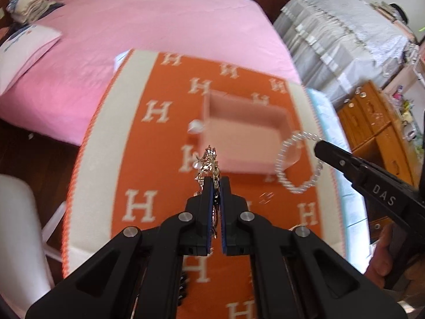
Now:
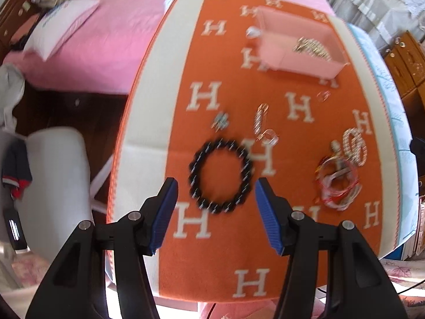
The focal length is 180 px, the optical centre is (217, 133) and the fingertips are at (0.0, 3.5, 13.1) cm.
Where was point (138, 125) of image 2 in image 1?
[80, 229]
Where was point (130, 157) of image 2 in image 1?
[77, 259]
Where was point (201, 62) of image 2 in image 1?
[139, 161]
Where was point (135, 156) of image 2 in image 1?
[82, 259]
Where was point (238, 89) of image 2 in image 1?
[174, 199]
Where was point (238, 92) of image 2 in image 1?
[173, 203]
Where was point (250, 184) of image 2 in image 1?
[186, 292]
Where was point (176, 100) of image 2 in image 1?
[113, 207]
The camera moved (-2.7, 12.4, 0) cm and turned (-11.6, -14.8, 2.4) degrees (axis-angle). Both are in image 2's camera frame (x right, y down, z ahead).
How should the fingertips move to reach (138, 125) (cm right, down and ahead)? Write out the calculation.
In image 1: (80, 229)
Lens distortion: too large to triangulate
Depth by eye: about 26.6 cm
Right of the camera: about -12.6 cm
Down from the camera: about -1.2 cm
From the fingertips = (right, down, depth) - fingertips = (-12.6, -1.2, 26.6) - (0.0, 3.5, 13.1) = (-12.6, -4.7, 13.5) cm
Between the fingers? no
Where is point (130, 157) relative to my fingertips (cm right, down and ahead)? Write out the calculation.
In image 1: (77, 259)
Lens distortion: too large to triangulate
Depth by eye: about 24.7 cm
Right of the camera: about -13.0 cm
Down from the camera: about 3.7 cm
From the fingertips = (right, down, depth) - fingertips = (-13.0, 3.7, 24.7) - (0.0, 3.5, 13.1) = (-13.0, 0.2, 11.6) cm
Between the fingers? no
